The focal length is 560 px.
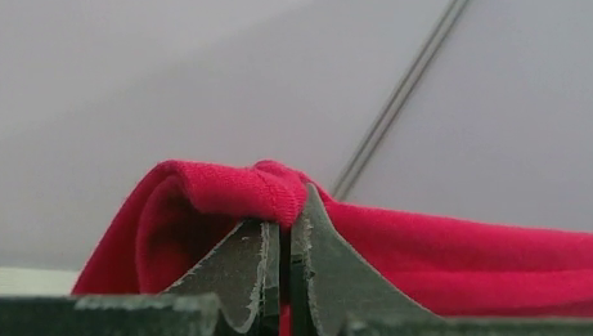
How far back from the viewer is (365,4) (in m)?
1.011

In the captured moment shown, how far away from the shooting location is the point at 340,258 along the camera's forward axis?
0.092 m

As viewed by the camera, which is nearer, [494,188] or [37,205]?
[37,205]

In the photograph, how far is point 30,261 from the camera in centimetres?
93.0

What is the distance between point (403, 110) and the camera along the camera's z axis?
3.938ft

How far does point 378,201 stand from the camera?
119.4cm

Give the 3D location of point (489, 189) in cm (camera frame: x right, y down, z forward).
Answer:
(35.5, 3.9, 103.0)

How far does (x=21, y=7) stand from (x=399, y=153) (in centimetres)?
77.1

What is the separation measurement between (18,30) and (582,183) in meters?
0.894

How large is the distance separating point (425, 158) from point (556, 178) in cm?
26.0

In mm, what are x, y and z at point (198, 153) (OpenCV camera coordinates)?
(-175, -26, 997)

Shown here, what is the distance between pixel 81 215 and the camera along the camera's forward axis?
0.935 meters

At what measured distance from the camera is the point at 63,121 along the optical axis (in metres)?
0.826

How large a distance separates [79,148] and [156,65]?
0.584 feet

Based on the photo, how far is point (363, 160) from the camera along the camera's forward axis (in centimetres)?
123.3

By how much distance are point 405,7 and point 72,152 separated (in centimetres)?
66.8

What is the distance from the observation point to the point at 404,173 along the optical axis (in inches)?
45.95

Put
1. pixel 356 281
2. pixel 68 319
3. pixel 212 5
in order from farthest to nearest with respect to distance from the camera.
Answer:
pixel 212 5 > pixel 356 281 > pixel 68 319

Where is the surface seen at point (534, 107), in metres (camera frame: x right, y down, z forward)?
(0.431, -0.110, 1.003)

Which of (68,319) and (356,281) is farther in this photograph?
(356,281)

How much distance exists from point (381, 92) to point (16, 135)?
2.301ft

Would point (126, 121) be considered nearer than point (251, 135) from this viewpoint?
Yes

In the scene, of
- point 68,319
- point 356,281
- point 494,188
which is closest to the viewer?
point 68,319
